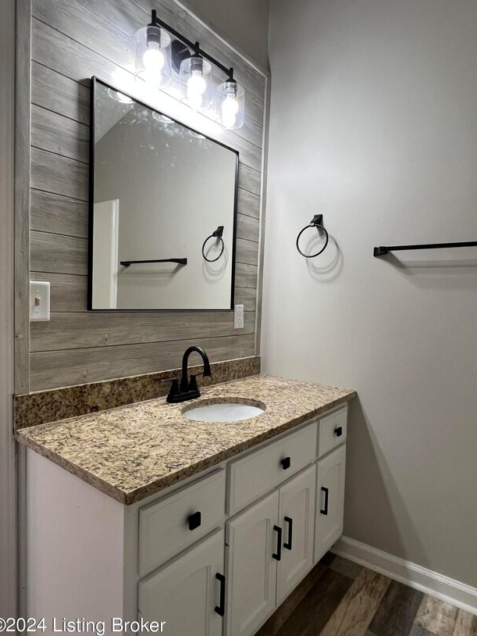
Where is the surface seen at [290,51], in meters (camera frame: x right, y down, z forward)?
(0.26, -1.34, 2.01)

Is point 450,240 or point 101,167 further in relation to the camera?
point 450,240

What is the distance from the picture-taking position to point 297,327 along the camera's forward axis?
200 cm

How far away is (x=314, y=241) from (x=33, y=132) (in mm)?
1253

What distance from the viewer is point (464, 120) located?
1.55 m

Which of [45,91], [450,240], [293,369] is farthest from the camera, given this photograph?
[293,369]

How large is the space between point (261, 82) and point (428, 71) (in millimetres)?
808

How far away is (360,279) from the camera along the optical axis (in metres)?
1.80

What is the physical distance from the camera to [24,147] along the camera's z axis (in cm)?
115

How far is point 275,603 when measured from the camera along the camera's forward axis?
4.44 feet

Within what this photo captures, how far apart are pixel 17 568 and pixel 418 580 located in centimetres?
155

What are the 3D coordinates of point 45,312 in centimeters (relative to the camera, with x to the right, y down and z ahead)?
(-59, -2, 122)

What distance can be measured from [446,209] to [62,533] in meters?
1.74

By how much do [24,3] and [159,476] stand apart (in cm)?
134

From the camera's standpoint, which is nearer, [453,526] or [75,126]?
[75,126]

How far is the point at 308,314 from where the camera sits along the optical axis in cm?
196

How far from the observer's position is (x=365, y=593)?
1635mm

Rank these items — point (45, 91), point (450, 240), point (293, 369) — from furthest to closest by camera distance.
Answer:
point (293, 369)
point (450, 240)
point (45, 91)

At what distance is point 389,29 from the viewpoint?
1726mm

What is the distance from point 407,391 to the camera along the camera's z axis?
66.9 inches

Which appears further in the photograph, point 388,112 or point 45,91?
point 388,112

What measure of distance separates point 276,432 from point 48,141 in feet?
3.75

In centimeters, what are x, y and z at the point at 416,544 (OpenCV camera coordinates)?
(76, 97, 168)
